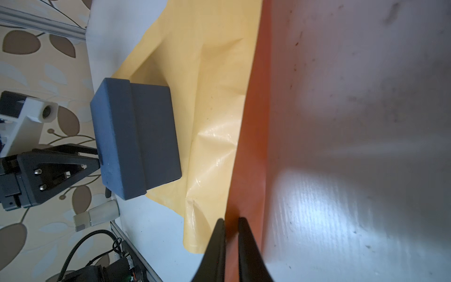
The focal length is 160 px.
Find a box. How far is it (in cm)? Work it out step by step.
Location: (136, 136)
Edge pixels: (127, 80), (144, 194)
Size in pixels = √((144 - 127)² + (194 - 80)²) = 115 px
Actual size ≈ 12.8 cm
Distance from the camera = focal length × actual size / size in pixels = 160 × 12.8 / 115 = 17.8 cm
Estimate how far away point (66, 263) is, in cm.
42.6
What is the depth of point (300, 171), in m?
0.116
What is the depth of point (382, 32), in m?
0.079
